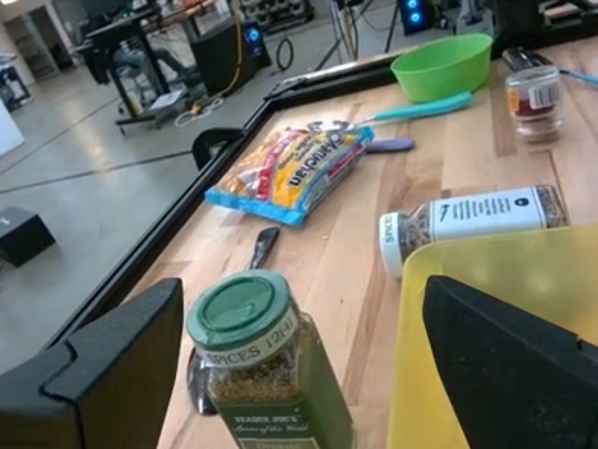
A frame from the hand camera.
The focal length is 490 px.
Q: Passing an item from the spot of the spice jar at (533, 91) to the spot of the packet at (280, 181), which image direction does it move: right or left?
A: left
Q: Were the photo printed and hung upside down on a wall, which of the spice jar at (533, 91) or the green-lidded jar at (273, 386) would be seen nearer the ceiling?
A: the green-lidded jar
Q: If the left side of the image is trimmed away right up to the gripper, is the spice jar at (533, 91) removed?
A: no
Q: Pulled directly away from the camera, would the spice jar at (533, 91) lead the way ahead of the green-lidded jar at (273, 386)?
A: yes
